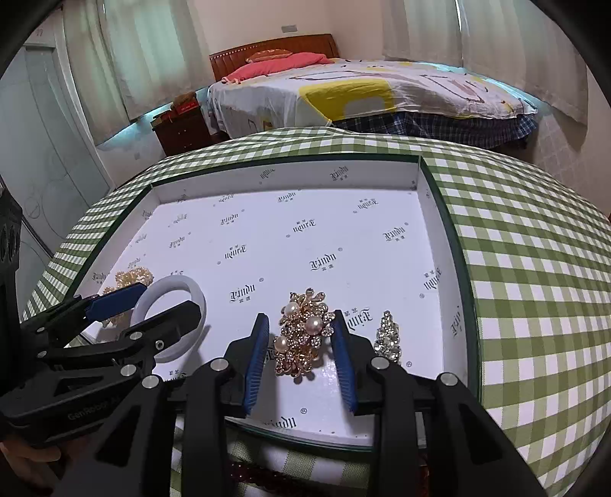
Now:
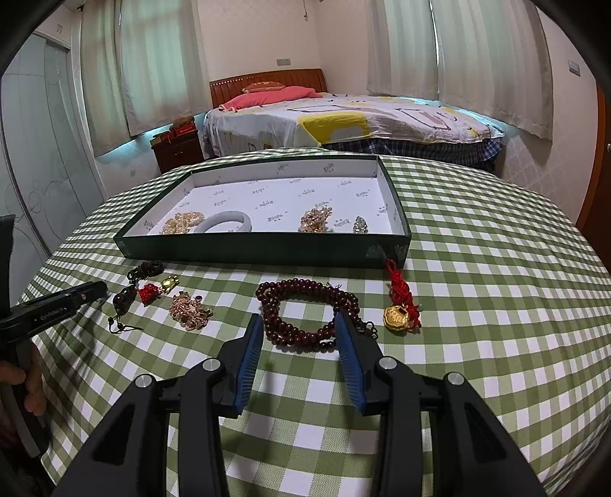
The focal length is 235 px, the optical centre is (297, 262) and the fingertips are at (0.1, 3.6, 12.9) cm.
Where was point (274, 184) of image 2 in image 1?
[255, 205]
